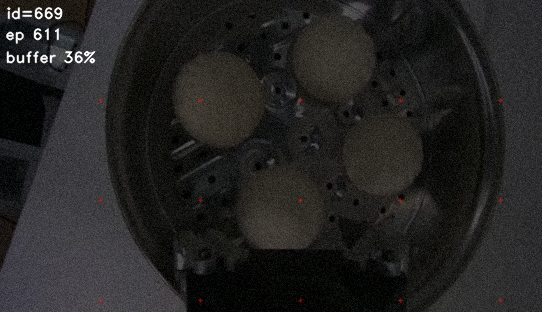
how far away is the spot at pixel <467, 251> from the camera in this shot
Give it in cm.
21.3 cm

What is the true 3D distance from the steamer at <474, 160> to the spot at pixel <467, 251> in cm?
7.7 cm

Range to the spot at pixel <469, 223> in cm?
22.2 cm

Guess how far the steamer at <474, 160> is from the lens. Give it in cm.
23.7 cm

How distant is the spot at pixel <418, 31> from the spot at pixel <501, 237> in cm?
42.4 cm

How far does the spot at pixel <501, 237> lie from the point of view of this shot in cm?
48.0 cm

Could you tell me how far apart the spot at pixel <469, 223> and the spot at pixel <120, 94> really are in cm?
27.1 cm

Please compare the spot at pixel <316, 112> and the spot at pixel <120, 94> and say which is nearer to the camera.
The spot at pixel <120, 94>

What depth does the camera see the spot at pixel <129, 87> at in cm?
17.7 cm

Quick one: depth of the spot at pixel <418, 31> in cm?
25.9 cm

